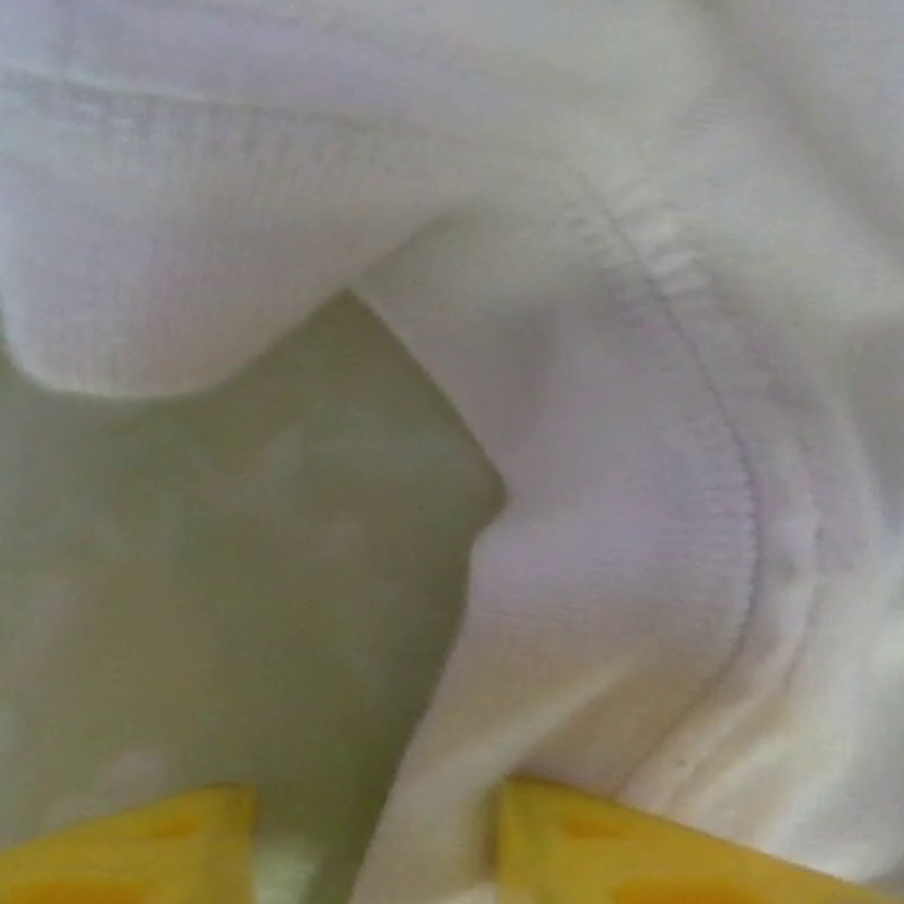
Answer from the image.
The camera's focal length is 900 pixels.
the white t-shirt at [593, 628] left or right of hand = Right
